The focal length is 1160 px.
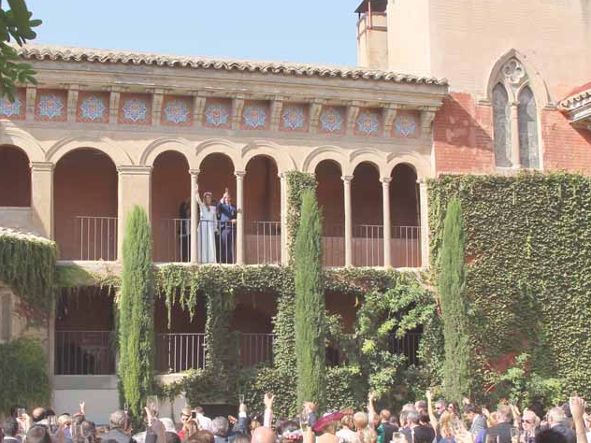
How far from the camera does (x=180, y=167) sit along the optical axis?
28.5 m

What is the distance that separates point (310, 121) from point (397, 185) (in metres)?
4.44

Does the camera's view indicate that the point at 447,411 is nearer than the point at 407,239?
Yes

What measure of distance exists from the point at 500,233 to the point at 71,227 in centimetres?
996

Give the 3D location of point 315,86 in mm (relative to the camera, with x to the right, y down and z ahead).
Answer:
(446, -3023, 26149)

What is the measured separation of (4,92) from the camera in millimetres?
8216

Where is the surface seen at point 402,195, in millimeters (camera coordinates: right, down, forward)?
(2740, -658, 30012)

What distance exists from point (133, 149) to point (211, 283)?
3430 mm

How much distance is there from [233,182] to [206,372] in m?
5.87

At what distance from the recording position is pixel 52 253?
942 inches

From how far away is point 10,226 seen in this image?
2457 cm

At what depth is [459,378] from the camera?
25.1 m

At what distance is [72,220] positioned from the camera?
27.4 m

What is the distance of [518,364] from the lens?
25858 mm

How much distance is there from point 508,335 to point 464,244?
2.26 metres

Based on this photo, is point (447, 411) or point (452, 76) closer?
point (447, 411)

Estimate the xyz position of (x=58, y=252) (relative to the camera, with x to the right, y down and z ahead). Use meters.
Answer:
(-5.16, 0.68, 25.17)

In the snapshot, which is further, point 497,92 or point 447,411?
point 497,92

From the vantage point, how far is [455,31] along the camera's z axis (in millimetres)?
27496

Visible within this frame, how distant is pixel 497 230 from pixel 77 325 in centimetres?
982

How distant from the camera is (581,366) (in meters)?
26.3
